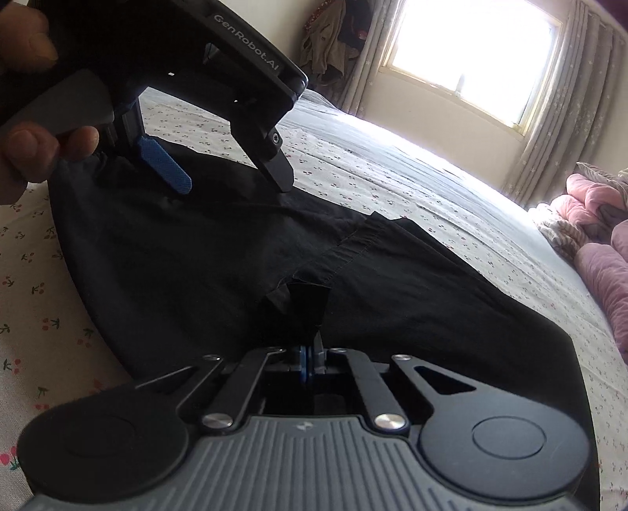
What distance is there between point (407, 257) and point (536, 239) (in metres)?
0.807

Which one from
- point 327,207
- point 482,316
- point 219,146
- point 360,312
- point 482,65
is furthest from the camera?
point 482,65

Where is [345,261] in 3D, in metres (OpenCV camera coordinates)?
(0.035, -0.007, 0.248)

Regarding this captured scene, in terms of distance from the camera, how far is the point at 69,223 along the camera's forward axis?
17.7 centimetres

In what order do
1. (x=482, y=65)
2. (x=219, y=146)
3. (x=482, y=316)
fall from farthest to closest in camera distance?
(x=482, y=65), (x=219, y=146), (x=482, y=316)

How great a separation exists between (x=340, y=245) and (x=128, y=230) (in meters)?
0.180

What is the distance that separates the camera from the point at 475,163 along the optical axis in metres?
2.009

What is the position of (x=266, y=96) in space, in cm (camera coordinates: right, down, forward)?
(-1.8, -8.0, 11.8)

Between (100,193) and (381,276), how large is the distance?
0.269m

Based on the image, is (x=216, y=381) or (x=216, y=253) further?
(x=216, y=253)

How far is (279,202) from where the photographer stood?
290mm

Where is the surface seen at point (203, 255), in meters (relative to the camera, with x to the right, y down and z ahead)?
(-0.075, -0.011, 0.208)

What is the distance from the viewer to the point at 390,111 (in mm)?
2129

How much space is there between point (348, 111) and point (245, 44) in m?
2.389

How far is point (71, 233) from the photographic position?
171 mm

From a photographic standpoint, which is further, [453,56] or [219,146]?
[453,56]

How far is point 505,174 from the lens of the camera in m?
1.911

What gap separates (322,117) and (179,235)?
3.249ft

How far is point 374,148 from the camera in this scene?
0.803m

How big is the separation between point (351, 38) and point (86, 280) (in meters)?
2.503

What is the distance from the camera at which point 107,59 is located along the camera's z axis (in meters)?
0.083

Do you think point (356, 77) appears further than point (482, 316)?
Yes

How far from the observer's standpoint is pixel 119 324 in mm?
143
